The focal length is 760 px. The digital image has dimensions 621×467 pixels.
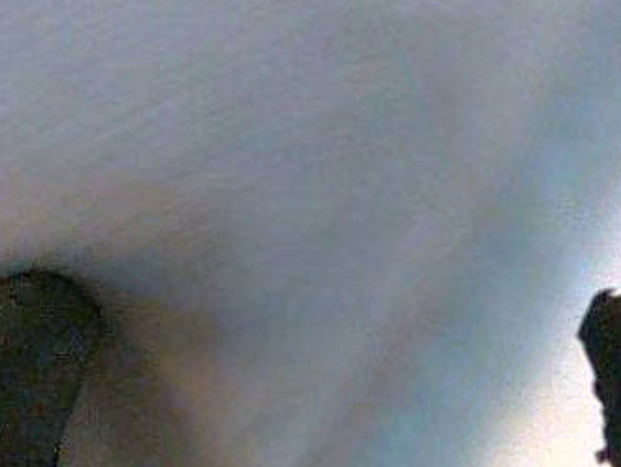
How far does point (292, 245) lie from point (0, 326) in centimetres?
4.3

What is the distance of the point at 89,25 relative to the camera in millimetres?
86

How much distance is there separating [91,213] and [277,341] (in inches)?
1.55

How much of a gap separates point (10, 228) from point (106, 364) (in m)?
0.02

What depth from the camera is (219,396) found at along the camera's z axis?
11.2cm

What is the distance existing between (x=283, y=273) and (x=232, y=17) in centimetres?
3.8

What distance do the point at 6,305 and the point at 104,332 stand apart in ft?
0.04

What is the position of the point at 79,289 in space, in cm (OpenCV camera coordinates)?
(-2.7, 0.7, 8.9)

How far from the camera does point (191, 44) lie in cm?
9.0

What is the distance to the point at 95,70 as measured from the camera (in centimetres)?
8.9

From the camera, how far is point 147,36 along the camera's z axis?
89 millimetres

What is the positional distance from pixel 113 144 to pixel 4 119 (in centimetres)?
1.3

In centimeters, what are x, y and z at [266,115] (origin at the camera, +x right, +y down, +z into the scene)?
(-0.6, -1.5, 9.7)

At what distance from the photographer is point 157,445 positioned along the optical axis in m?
0.11

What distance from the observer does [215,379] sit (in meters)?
0.11

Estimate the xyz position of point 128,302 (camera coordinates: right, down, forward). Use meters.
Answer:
(-0.023, 0.009, 0.093)

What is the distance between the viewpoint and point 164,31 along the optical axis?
0.09 meters

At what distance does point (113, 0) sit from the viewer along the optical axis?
8.6 cm
